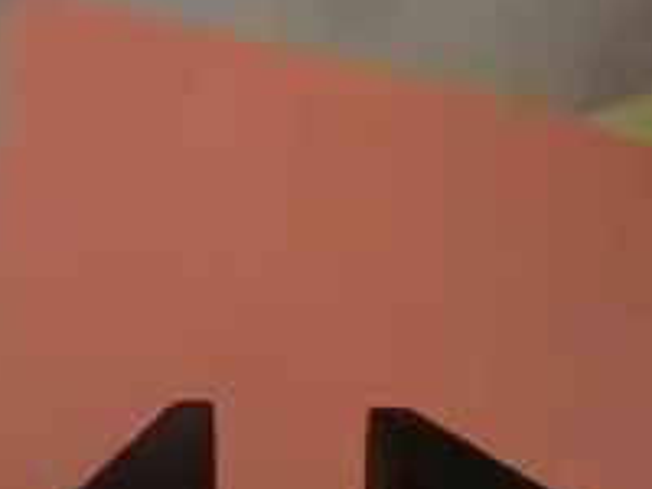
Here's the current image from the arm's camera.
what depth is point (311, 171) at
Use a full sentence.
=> Point (311, 171) has a depth from the camera of 187 mm.
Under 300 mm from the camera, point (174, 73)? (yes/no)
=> yes
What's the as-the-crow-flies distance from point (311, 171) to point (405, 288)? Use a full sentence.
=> The vector from point (311, 171) to point (405, 288) has a length of 26 mm.
